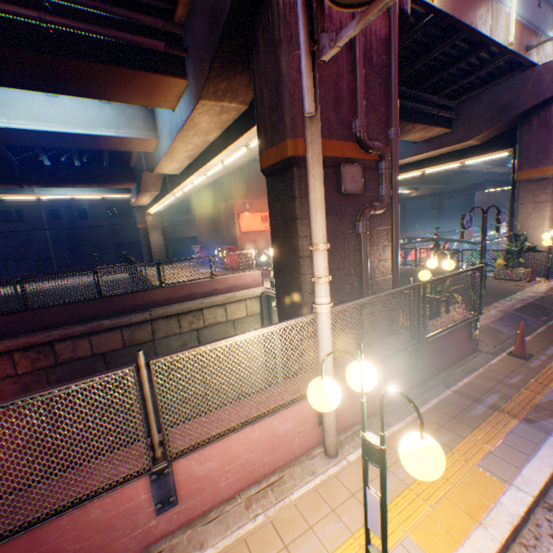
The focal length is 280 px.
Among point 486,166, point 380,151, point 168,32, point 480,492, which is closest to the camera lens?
point 480,492

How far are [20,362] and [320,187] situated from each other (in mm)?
13203

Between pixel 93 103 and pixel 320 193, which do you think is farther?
pixel 93 103

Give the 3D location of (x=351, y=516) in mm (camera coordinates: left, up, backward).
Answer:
(-891, -2857, -3295)

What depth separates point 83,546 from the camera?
2.77m

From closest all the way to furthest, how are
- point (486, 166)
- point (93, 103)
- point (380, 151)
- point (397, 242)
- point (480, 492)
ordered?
point (480, 492)
point (380, 151)
point (397, 242)
point (93, 103)
point (486, 166)

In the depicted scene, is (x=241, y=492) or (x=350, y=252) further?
(x=350, y=252)

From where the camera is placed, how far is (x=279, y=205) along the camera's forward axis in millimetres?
6145

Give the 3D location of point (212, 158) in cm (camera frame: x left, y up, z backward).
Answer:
(258, 479, -1123)

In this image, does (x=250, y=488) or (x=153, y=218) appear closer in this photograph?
(x=250, y=488)

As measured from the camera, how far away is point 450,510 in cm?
326

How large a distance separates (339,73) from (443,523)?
7.33 meters

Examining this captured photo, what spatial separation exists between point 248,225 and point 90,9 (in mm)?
17173

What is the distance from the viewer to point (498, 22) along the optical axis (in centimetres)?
989

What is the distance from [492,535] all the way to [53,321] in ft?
45.6

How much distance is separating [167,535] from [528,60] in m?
18.5

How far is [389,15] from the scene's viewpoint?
19.2 feet

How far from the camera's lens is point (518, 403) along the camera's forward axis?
16.2ft

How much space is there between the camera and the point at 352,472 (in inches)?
152

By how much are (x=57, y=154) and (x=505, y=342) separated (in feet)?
82.7

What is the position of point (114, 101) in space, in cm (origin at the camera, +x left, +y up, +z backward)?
(516, 557, -880)

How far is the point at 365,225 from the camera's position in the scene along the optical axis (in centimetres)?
602

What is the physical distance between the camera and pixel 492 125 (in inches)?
527
